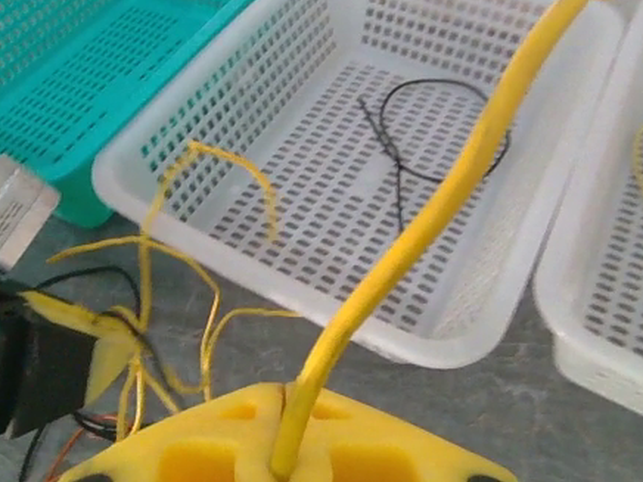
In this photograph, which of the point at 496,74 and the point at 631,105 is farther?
the point at 496,74

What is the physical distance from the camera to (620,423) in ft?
1.228

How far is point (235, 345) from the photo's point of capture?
0.402 metres

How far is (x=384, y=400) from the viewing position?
1.253 feet

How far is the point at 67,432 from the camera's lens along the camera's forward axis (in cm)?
36.7

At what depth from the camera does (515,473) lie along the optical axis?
35.8cm

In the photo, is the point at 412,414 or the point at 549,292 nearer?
the point at 549,292

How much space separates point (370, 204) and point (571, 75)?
0.187 m

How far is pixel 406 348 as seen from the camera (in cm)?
28.7

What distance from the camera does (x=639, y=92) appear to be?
1.546 ft

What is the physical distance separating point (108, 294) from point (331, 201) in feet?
0.604

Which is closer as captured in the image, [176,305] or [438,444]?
[438,444]

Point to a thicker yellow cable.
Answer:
[459, 184]

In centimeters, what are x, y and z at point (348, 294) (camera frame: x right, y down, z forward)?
(1.9, 3.7, 41.5)

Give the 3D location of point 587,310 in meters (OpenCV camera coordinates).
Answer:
(0.182, 0.047, 0.409)

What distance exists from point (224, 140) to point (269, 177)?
0.163 ft

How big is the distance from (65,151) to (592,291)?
1.439ft

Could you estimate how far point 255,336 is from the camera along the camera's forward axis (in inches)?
15.96
